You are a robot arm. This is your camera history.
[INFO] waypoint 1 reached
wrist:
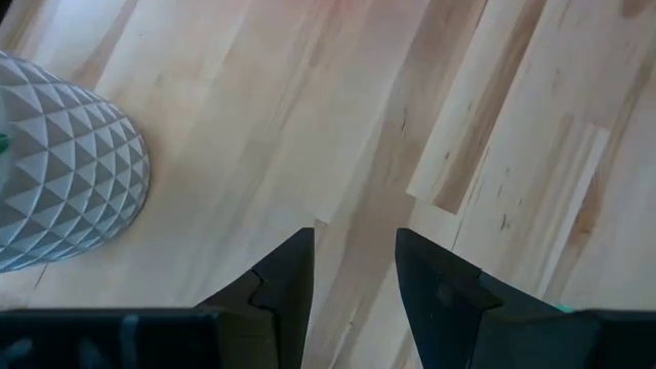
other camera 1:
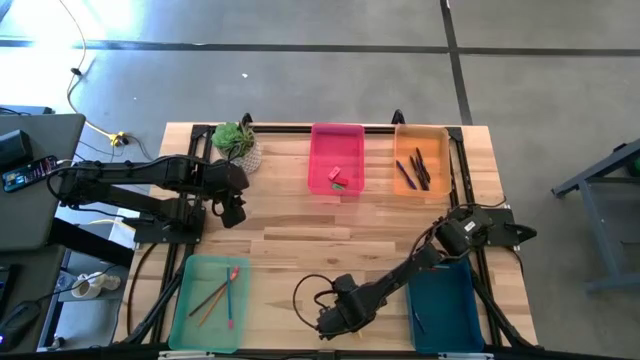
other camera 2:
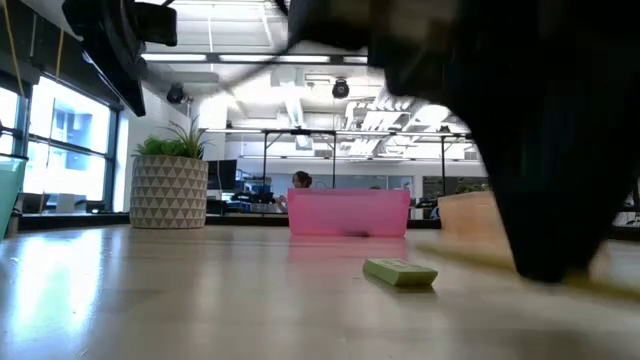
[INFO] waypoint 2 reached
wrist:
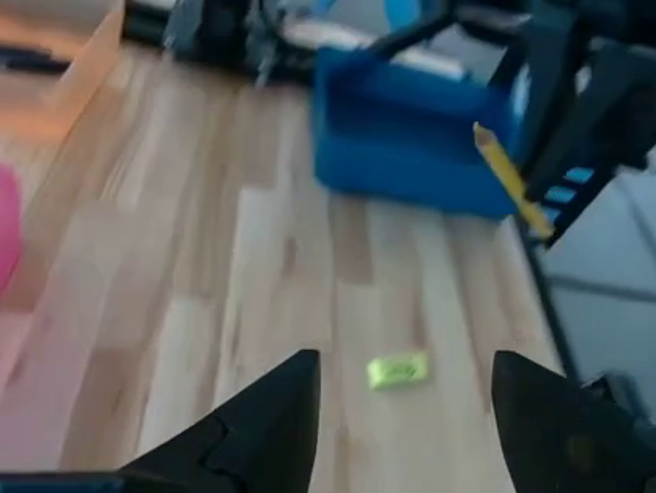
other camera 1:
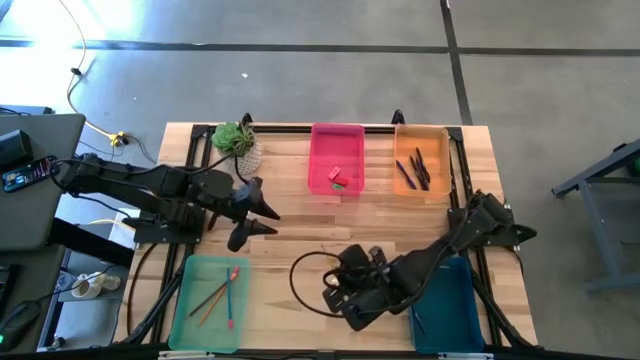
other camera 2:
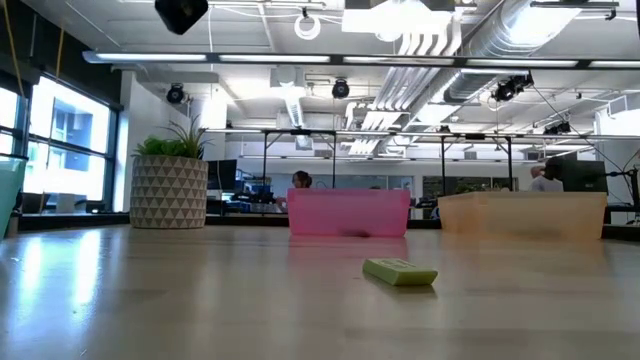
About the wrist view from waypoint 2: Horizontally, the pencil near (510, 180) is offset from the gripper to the right.
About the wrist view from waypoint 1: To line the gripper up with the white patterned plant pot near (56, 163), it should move 15 centimetres left and 1 centimetre up.
